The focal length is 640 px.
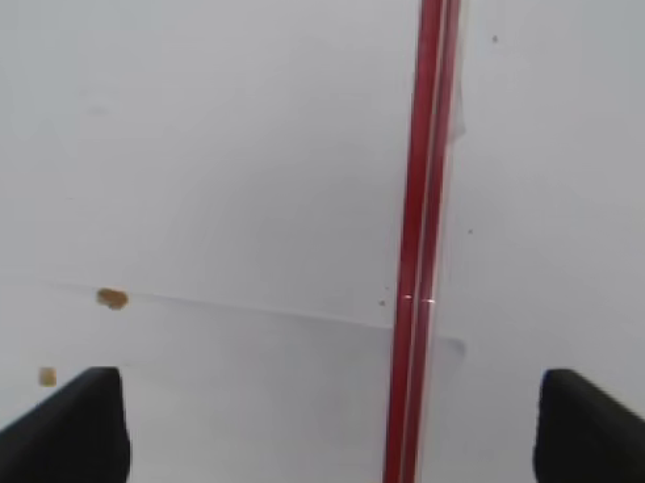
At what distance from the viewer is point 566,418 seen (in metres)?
0.105

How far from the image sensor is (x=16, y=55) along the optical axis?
0.594 feet

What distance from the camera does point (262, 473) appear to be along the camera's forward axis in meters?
0.214

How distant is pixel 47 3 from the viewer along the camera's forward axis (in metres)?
0.177

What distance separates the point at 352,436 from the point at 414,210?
0.078 meters

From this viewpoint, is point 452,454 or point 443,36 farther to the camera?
point 452,454

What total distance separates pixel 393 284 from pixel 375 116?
0.051m

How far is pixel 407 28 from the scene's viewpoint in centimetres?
17.6

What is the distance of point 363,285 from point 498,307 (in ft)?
0.138

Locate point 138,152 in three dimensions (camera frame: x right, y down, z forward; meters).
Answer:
(-0.053, -0.026, 0.187)

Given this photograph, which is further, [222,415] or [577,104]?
[222,415]

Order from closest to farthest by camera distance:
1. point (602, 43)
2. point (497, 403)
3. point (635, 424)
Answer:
point (635, 424) → point (602, 43) → point (497, 403)

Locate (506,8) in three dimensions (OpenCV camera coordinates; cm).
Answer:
(5.0, -6.3, 17.4)

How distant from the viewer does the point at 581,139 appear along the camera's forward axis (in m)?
0.182

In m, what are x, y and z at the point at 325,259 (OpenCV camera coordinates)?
(0.001, 0.005, 0.194)

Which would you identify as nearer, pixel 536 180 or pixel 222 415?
pixel 536 180

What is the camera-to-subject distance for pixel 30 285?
19.9 cm

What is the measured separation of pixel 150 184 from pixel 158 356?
55 millimetres

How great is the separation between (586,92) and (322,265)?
9.0 cm

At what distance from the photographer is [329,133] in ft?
0.604

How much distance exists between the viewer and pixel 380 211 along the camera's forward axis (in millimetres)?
190

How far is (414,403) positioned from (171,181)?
10.3 centimetres

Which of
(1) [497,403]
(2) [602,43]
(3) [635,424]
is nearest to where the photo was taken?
(3) [635,424]
